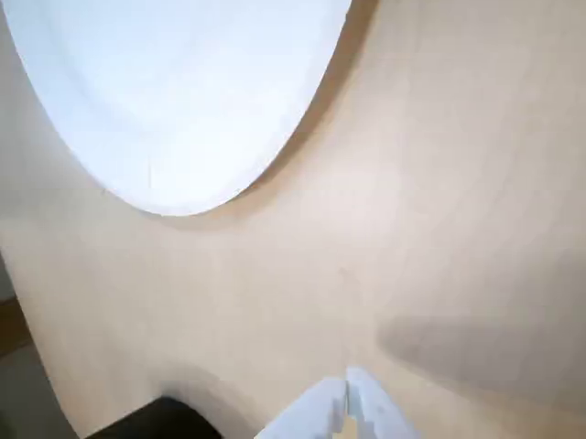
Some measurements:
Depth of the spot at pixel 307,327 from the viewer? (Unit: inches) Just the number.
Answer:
5.0
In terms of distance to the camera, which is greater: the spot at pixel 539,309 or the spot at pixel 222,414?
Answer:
spot at pixel 222,414
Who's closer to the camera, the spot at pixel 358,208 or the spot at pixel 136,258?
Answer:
spot at pixel 358,208
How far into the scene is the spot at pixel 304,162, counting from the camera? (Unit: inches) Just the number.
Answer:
4.0
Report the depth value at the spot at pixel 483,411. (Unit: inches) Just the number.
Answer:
3.8
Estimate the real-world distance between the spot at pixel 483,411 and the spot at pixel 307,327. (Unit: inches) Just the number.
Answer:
2.4
